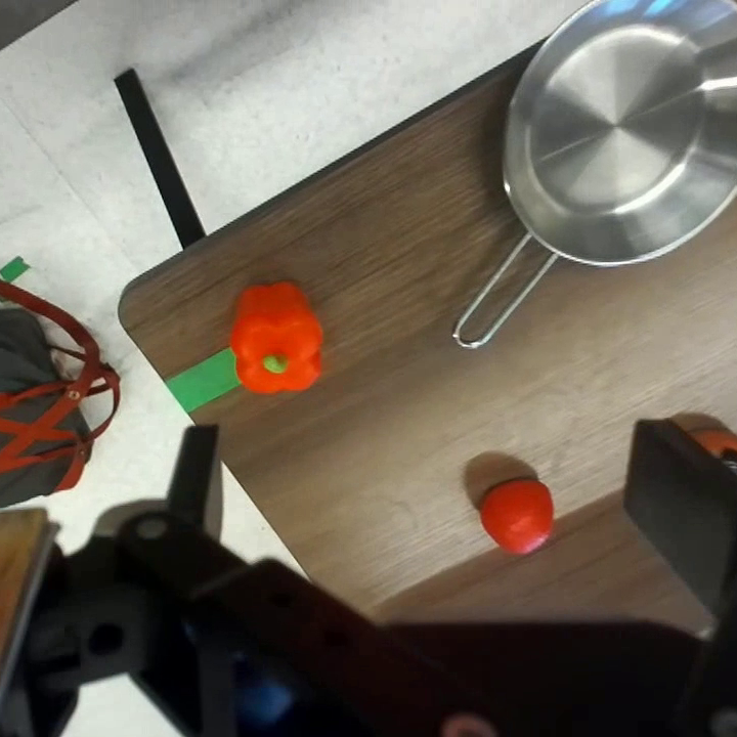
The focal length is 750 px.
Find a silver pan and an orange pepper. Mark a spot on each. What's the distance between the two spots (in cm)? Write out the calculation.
Silver pan: at (626, 134), depth ≈ 38.8 cm
Orange pepper: at (275, 336), depth ≈ 36.0 cm
Offset across the image ≈ 20.9 cm
Depth offset = 38.8 - 36.0 = 2.8 cm
Distance = sqrt(offset across the image^2 + depth offset^2) = sqrt(20.9^2 + 2.8^2) = 21.1 cm
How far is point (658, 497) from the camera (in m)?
0.149
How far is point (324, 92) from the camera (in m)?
1.016
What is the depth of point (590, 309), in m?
0.436
